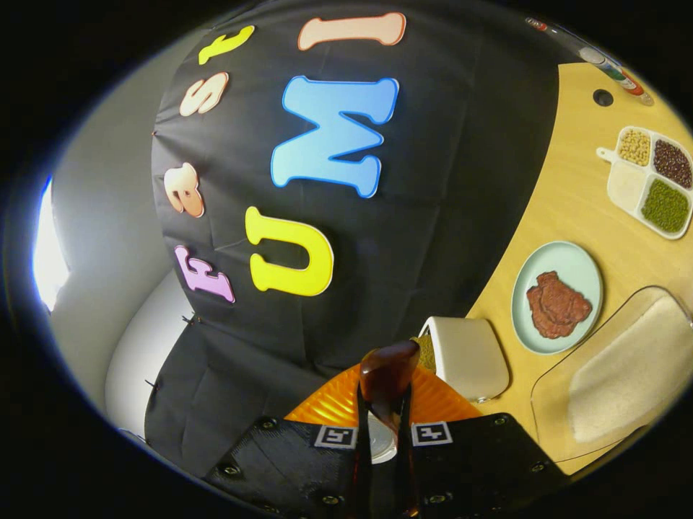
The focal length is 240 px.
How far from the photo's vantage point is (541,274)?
32.7 centimetres

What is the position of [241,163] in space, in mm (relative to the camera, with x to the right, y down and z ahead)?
(-321, -318, 584)

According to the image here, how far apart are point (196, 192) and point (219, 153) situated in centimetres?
18.5

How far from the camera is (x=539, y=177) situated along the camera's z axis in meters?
0.359

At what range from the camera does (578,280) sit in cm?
23.1

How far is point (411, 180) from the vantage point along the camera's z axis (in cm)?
51.5

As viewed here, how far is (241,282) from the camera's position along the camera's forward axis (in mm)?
807

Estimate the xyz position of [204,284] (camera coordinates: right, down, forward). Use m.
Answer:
(-0.612, 0.113, 0.856)

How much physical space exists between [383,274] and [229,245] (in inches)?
21.20

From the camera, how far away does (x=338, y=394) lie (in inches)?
3.52

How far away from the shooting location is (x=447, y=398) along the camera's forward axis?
7.7 cm

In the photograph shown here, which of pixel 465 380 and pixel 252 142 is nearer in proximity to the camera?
pixel 465 380

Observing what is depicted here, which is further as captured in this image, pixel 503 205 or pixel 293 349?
pixel 293 349

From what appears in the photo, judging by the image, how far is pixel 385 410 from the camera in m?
0.087

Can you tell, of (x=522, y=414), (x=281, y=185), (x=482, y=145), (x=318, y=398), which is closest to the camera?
(x=318, y=398)

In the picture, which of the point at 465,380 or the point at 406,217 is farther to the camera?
the point at 406,217

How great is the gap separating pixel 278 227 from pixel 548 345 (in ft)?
2.388

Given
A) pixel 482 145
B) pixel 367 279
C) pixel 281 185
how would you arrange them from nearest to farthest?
1. pixel 482 145
2. pixel 281 185
3. pixel 367 279

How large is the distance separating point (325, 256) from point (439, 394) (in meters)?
0.611

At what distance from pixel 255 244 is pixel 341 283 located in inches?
12.44

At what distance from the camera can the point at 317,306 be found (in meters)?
0.781

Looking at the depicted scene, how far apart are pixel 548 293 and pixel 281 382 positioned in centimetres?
104.3

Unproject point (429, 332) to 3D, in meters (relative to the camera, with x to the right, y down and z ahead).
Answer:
(0.171, 0.175, 0.441)
